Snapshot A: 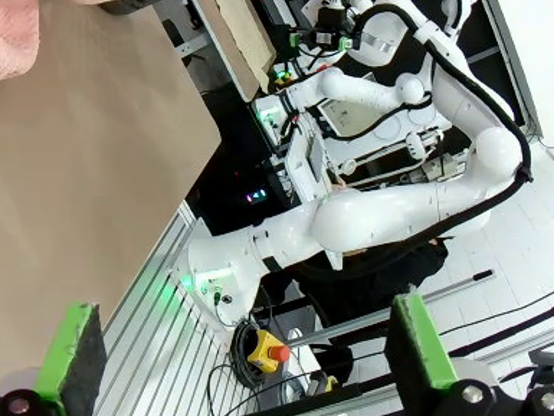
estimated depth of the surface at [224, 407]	1.04 meters
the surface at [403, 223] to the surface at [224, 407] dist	0.52 meters
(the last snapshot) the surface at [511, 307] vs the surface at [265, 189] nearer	The surface at [265, 189]
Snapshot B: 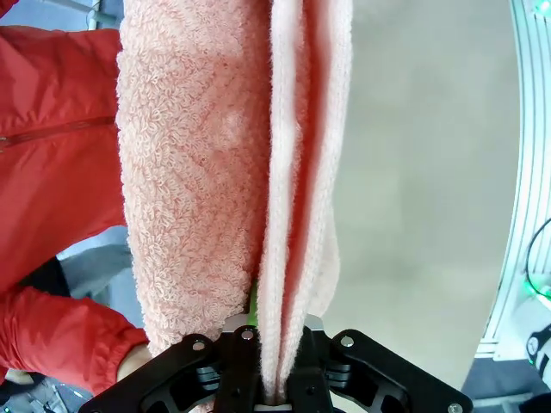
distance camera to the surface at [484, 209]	0.42 meters
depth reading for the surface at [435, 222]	0.45 meters
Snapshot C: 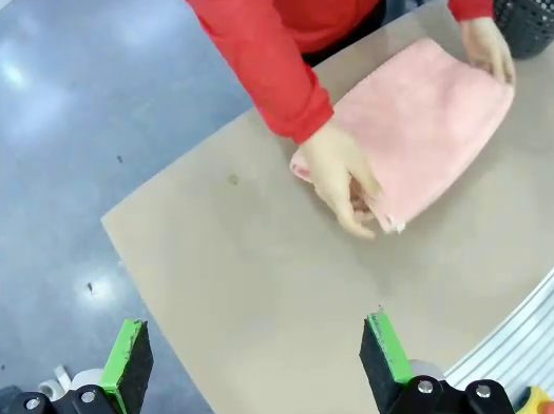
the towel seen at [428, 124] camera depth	0.62 meters
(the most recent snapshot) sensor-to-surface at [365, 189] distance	0.49 meters
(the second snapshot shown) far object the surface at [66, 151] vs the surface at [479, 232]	The surface at [479, 232]
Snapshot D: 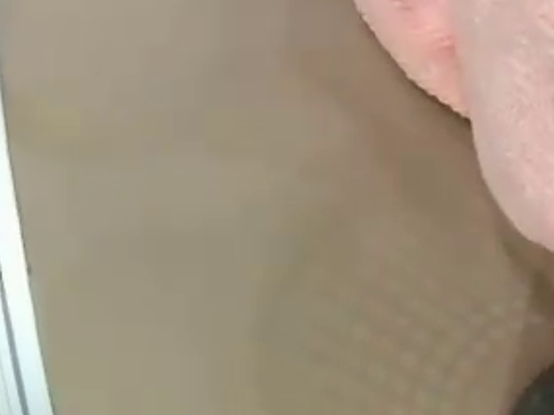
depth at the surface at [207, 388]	0.54 meters
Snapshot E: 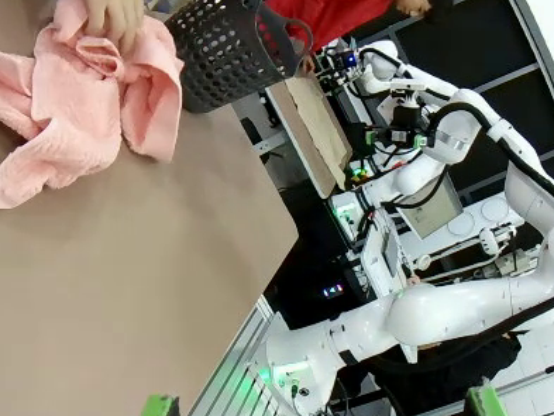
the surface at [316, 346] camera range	1.04 meters
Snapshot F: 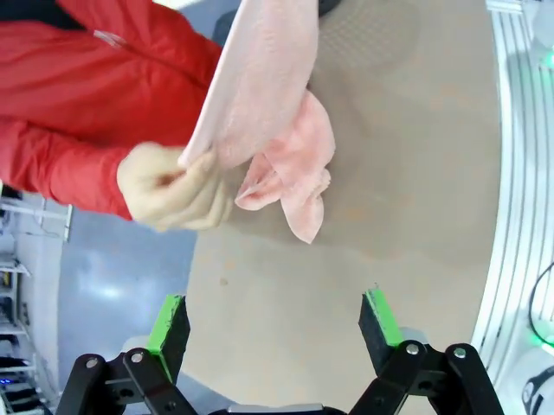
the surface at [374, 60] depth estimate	0.57 meters
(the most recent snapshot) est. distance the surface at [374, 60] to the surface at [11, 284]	5.28 meters
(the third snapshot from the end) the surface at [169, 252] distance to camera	0.55 meters
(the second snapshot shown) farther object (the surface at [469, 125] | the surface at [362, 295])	The surface at [362, 295]
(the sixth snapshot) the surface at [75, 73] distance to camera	0.43 meters
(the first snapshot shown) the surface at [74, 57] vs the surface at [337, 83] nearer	The surface at [74, 57]
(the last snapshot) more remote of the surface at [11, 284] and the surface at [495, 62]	The surface at [11, 284]
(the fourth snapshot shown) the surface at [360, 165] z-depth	0.58 meters
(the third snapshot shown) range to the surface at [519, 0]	0.54 meters
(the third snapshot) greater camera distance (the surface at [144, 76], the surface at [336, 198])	The surface at [144, 76]
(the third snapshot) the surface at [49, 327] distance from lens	1.56 meters
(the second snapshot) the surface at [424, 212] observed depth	0.45 meters
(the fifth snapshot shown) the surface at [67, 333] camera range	0.47 meters
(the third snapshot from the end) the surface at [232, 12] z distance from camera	0.59 meters
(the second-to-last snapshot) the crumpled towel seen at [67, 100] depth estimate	0.57 meters
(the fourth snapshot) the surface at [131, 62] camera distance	0.57 meters
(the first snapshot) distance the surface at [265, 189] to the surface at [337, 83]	0.71 meters
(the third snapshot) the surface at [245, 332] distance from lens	0.62 meters
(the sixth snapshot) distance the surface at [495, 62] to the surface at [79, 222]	3.20 meters
